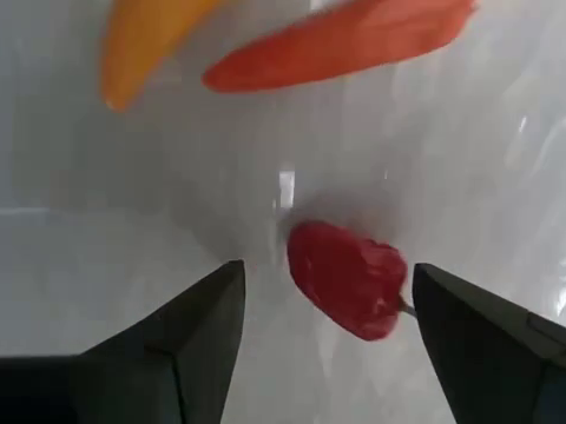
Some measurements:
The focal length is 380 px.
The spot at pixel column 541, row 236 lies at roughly 12cm from the camera.
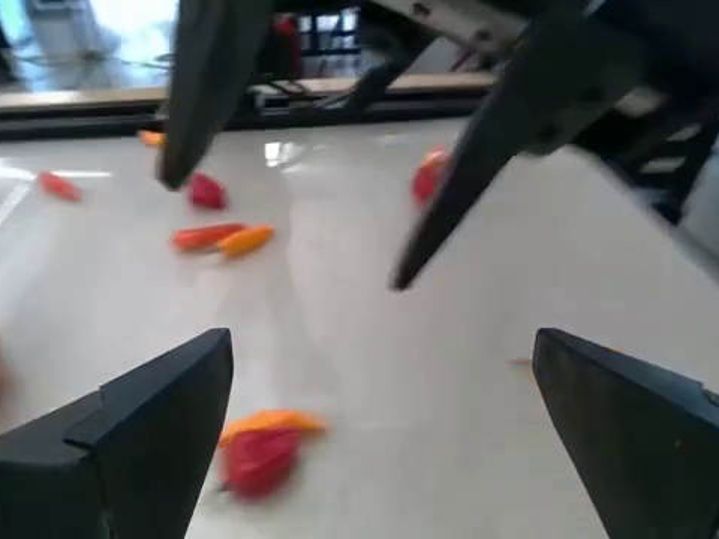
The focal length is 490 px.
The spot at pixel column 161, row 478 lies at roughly 7cm from the camera.
